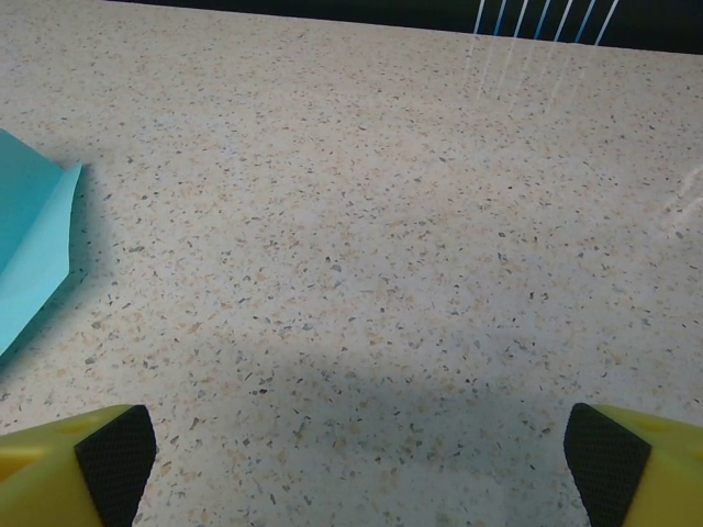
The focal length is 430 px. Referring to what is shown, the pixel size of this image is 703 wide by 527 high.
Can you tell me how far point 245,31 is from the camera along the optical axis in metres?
0.370

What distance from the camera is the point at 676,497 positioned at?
0.063 metres

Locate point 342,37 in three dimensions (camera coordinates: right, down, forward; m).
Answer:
(-0.009, -0.198, 0.367)

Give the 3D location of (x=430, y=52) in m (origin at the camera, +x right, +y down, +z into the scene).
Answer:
(0.064, -0.180, 0.357)

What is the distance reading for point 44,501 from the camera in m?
0.063

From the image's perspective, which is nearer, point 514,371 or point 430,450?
point 430,450

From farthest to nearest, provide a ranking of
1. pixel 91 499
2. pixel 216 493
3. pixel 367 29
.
pixel 367 29, pixel 216 493, pixel 91 499

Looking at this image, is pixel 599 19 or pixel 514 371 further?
pixel 599 19

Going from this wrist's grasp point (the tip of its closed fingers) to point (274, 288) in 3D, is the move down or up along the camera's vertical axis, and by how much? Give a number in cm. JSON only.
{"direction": "up", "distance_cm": 2.5}

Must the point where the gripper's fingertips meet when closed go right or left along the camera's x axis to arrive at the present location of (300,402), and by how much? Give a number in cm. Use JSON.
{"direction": "left", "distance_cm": 2.2}

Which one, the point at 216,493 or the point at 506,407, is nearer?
the point at 216,493

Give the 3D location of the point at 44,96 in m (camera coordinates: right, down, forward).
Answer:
(-0.217, -0.121, 0.299)

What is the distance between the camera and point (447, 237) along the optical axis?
227 mm

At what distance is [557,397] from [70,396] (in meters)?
0.195

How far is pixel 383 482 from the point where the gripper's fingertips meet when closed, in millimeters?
74

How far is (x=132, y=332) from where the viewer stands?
0.187 metres

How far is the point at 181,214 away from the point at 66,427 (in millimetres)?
169

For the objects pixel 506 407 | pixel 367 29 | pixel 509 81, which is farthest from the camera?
pixel 367 29

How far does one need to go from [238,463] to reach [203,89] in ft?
0.862

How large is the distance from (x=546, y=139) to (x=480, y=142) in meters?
0.046

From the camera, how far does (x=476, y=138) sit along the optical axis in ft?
0.927

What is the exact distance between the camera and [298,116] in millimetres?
291

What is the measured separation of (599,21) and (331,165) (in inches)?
12.10

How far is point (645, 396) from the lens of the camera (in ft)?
0.576

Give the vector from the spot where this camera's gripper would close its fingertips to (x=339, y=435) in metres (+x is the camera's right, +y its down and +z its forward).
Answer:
(-0.006, 0.029, 0.070)

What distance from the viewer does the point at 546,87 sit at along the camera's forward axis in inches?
12.92

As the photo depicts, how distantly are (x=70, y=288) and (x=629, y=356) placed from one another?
0.256m
